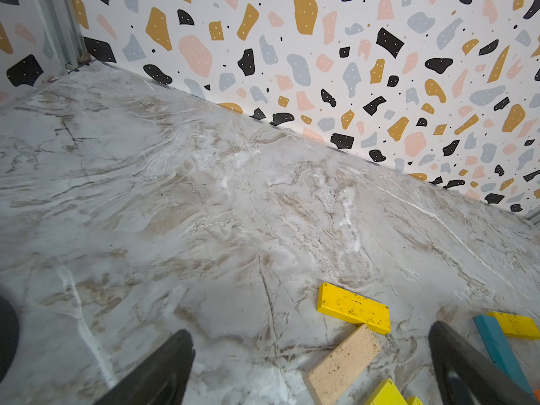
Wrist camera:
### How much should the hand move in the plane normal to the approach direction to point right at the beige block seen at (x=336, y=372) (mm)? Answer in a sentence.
The sideways and vertical offset from the gripper's axis to the beige block seen at (x=336, y=372) is 33 mm to the right and 139 mm down.

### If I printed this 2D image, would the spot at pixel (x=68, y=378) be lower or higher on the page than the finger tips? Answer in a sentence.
The spot at pixel (x=68, y=378) is lower in the 2D image.

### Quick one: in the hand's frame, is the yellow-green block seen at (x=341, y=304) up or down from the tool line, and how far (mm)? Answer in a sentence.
The up/down offset of the yellow-green block seen at (x=341, y=304) from the tool axis, in the gripper's own frame, is 121 mm down.

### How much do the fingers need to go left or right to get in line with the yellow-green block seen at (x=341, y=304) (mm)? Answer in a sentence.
I need to move sideways to line up with the yellow-green block seen at (x=341, y=304), and the move is 45 mm to the right.

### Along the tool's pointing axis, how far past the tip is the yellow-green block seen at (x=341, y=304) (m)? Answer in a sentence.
The axial distance from the jaws to the yellow-green block seen at (x=341, y=304) is 0.126 m.

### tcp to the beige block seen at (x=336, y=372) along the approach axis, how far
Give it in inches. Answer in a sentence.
Along the gripper's pointing direction, the beige block seen at (x=336, y=372) lies ahead of the fingertips by 2.6 in.

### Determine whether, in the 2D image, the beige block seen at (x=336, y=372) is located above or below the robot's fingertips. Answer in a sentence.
In the 2D image, the beige block seen at (x=336, y=372) is below the robot's fingertips.

